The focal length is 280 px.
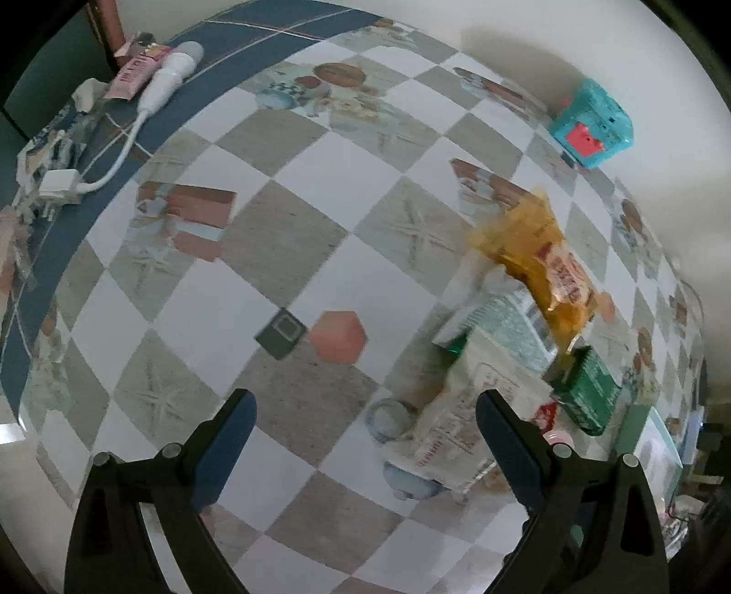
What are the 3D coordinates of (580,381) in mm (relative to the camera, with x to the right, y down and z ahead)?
(146, 46, 144)

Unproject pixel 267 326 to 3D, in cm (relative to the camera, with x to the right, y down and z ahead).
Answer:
(-5.3, 0.7, 14.8)

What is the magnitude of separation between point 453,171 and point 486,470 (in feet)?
0.66

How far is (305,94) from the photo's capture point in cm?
17.9

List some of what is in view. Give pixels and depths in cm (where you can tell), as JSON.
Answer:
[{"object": "table", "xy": [292, 255], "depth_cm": 15.6}, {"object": "white charger", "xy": [57, 187]}]

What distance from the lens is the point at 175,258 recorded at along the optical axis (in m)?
0.14

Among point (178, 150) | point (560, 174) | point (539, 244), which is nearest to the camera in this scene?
point (539, 244)

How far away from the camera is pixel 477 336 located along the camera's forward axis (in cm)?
13.5

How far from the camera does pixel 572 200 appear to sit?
8.02 inches

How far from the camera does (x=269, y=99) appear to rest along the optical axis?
174 mm

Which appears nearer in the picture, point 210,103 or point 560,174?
point 210,103

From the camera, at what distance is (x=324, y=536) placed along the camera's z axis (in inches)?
5.15

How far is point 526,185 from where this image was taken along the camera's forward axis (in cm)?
19.5

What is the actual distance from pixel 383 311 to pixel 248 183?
0.12 metres

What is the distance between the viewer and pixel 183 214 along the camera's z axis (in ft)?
0.49

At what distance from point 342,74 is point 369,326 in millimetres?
233

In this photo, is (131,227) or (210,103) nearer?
(131,227)

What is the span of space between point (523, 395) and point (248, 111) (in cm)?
27.8
